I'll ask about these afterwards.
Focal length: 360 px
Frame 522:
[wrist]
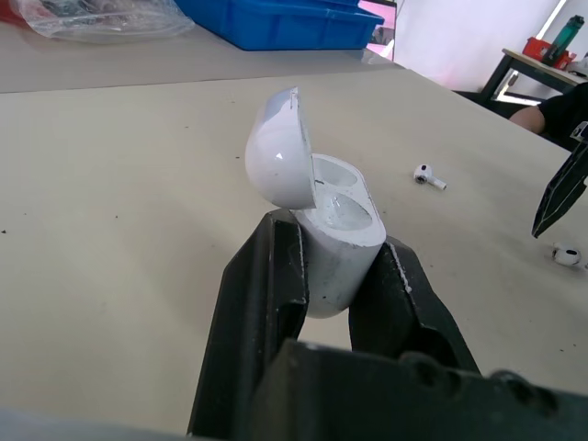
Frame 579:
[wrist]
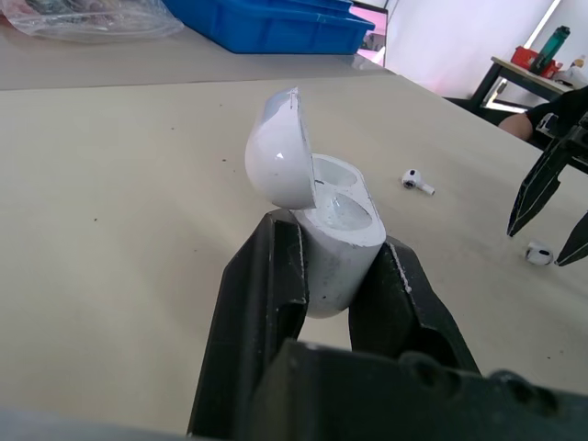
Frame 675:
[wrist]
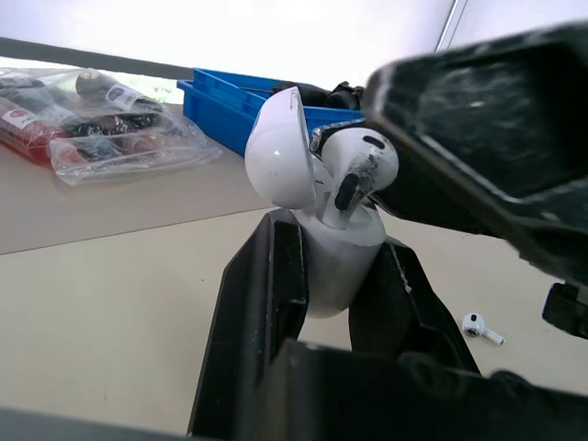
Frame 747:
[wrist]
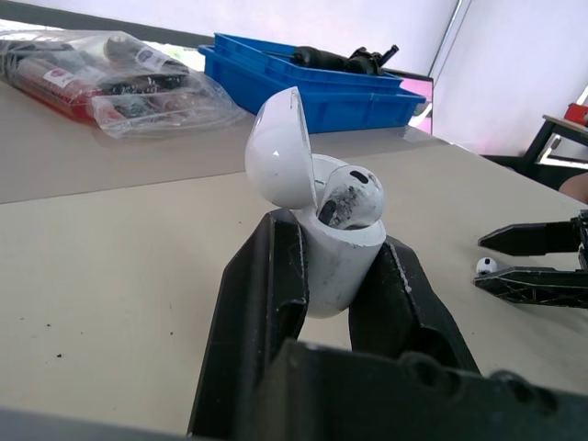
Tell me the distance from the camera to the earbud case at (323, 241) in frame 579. 71 mm.
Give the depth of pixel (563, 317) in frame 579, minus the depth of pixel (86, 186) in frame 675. -79 mm.
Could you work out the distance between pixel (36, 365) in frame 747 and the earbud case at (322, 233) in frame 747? 147 mm.
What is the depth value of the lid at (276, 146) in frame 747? 65 mm.
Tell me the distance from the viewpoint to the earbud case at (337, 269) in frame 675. 71 mm.
